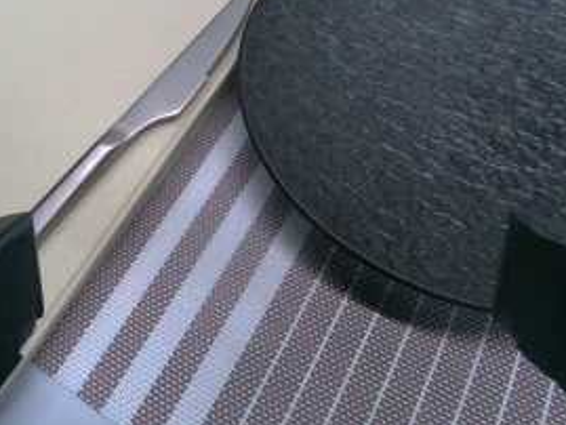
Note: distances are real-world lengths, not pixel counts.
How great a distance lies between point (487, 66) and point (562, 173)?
60mm

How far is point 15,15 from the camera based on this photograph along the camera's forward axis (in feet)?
0.76

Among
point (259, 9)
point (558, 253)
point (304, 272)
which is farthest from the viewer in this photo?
point (259, 9)

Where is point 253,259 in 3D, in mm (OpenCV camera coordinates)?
(-13, 20, 191)

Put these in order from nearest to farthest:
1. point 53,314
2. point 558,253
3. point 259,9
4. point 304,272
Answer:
1. point 558,253
2. point 53,314
3. point 304,272
4. point 259,9

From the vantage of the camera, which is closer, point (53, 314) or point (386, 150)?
point (53, 314)

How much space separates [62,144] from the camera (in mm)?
204

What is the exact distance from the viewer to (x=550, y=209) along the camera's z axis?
0.20 meters

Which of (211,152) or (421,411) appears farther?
(211,152)

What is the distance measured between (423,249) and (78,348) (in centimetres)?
13.7

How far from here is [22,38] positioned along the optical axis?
0.23 meters

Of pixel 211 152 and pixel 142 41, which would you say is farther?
pixel 142 41

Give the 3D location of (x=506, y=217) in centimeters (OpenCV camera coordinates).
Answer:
(8.9, 0.2, 19.7)

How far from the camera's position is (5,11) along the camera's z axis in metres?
0.23

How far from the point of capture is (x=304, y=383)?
6.86 inches

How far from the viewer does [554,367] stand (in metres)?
0.08

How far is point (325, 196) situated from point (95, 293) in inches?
3.94

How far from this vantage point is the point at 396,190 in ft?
0.64

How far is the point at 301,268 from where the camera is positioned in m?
0.19

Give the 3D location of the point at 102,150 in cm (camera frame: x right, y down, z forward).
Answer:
(-8.4, -2.9, 20.2)

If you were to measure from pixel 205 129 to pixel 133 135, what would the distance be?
34 millimetres

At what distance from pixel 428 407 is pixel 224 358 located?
0.08 metres

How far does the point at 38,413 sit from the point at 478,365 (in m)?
0.17
